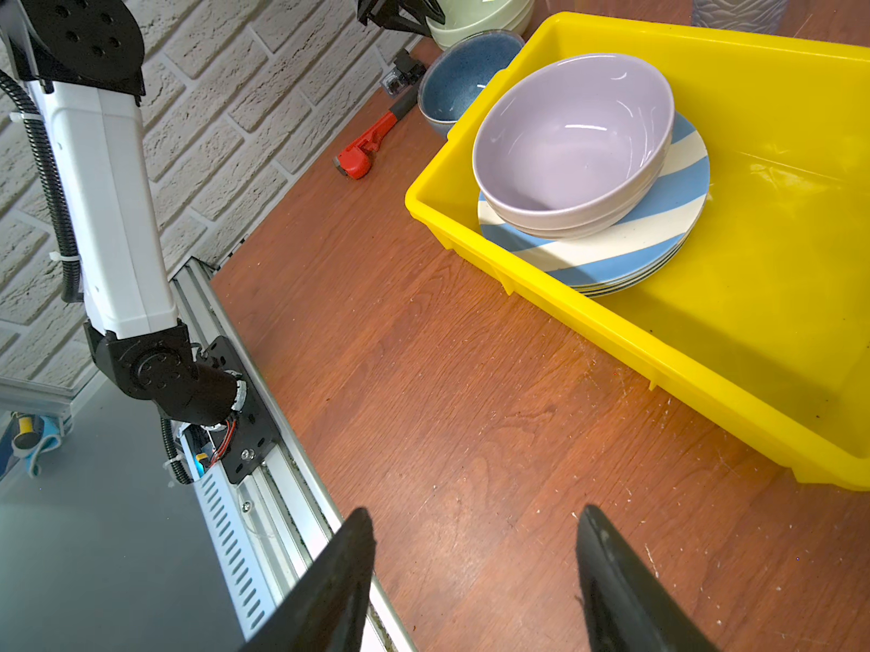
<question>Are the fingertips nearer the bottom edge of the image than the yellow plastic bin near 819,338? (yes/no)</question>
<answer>Yes.</answer>
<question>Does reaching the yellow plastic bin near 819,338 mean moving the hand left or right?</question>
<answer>right</answer>
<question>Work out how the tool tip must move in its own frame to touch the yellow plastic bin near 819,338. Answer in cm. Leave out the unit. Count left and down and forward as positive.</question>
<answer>-25.5, 4.5, 16.8</answer>
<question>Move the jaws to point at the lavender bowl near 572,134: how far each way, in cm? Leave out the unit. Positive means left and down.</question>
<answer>-9.5, -7.7</answer>
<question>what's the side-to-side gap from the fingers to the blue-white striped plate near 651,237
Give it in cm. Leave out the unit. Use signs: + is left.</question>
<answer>-14.6</answer>
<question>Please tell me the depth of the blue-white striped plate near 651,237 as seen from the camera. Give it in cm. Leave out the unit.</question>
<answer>29.5</answer>
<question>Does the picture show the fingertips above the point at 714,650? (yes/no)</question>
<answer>Yes.</answer>
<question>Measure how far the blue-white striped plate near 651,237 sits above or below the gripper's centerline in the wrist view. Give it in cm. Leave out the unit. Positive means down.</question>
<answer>-0.9</answer>
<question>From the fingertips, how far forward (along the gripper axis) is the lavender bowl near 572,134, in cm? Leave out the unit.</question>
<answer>31.1</answer>
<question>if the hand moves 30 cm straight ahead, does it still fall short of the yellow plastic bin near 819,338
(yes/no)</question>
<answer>No.</answer>
